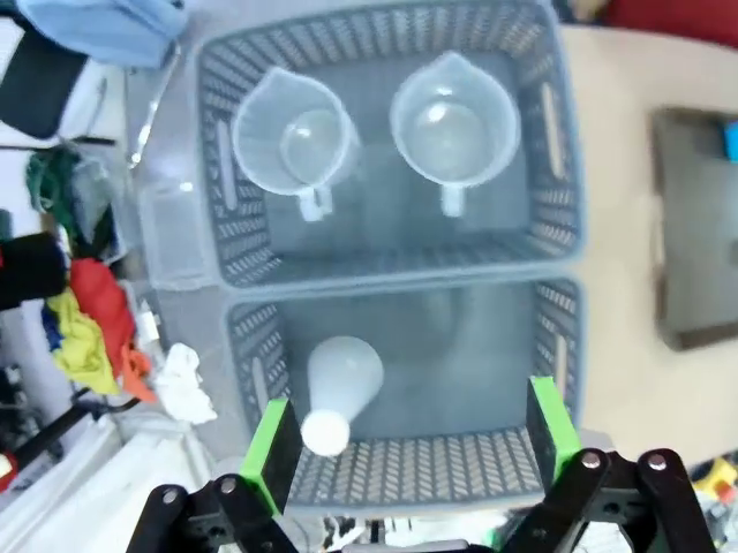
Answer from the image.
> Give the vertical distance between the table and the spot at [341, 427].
Its height is 14 cm.
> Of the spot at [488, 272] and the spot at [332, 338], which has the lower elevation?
The spot at [332, 338] is lower.
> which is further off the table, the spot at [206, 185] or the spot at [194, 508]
The spot at [194, 508] is higher.
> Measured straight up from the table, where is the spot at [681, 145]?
It's 0 cm up.
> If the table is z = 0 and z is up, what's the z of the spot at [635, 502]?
It's 37 cm up.
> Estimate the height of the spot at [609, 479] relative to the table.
It's 37 cm up.
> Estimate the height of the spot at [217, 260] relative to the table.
Its height is 13 cm.
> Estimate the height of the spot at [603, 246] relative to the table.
It's 0 cm up.
